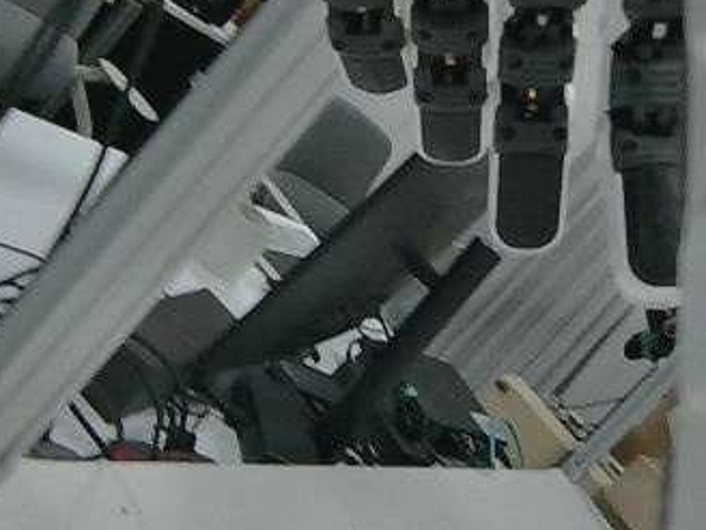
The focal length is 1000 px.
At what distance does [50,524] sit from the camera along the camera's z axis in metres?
0.729

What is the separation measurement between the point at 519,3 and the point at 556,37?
0.012 meters

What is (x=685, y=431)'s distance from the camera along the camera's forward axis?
0.091 meters

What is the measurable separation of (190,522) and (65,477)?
0.118 metres

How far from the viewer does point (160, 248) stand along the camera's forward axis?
0.601m

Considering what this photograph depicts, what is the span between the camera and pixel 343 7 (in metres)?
0.229

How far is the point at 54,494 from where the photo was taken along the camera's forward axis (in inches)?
29.88

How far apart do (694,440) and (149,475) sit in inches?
32.02

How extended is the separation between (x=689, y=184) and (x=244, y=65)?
1.598 feet

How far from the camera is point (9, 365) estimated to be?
0.626m

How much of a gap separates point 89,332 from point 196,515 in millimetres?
300

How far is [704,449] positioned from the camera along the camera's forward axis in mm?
87

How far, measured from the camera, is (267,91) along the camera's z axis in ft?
1.841

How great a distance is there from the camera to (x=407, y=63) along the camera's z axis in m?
0.274

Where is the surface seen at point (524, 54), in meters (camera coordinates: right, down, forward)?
(0.039, -0.048, 0.222)

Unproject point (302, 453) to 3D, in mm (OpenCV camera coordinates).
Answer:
(-60, 230, 1251)

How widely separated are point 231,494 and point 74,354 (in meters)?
0.351

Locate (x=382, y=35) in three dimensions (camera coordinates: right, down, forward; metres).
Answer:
(0.007, -0.056, 0.238)
